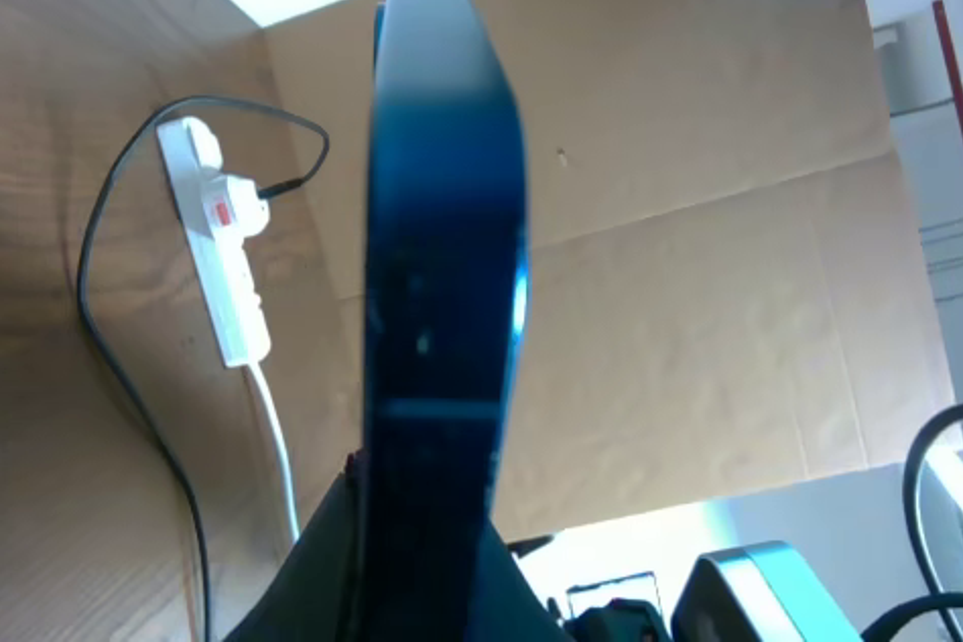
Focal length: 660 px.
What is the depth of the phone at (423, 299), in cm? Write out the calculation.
Actual span ≈ 1.2 cm
Opposite edges: (365, 299), (524, 301)
Span in pixels = √((524 − 365)² + (301 − 299)²) = 159 px
Distance = focal length × actual span / span in pixels = 660 × 1.2 / 159 = 5.0 cm
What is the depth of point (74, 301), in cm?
37.0
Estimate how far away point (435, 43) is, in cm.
6.4
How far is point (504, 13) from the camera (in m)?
0.876
